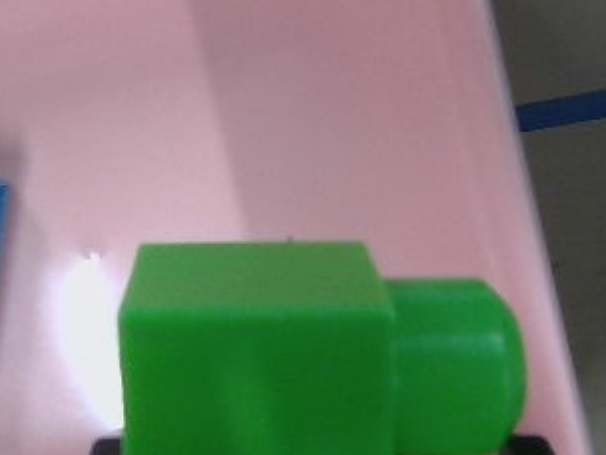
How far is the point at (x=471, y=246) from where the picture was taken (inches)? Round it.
14 inches.
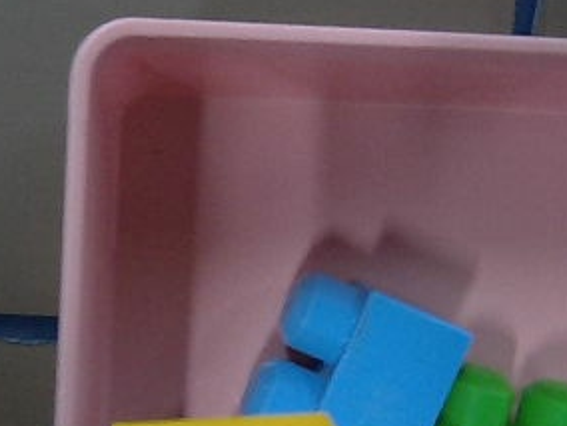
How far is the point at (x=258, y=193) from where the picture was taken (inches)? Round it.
13 inches.
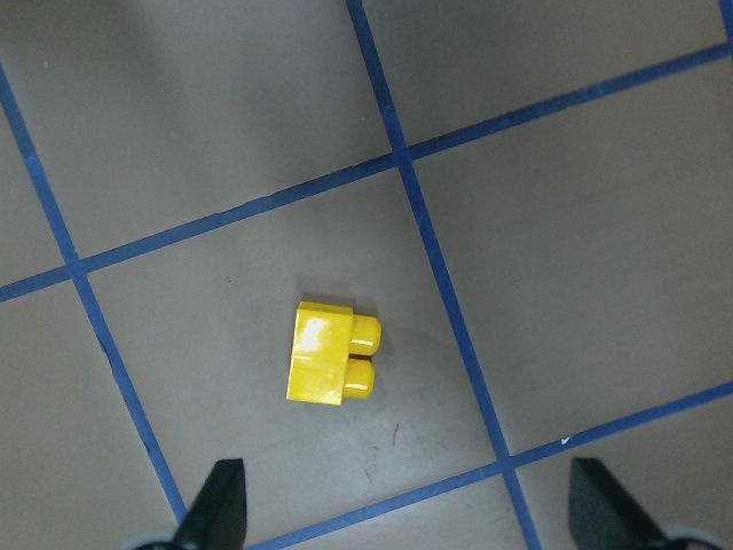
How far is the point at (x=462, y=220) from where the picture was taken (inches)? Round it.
15 inches.
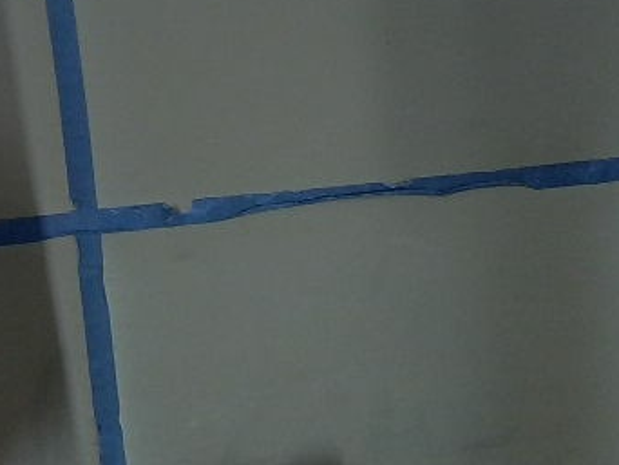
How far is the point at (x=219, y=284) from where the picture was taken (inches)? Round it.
13 inches.
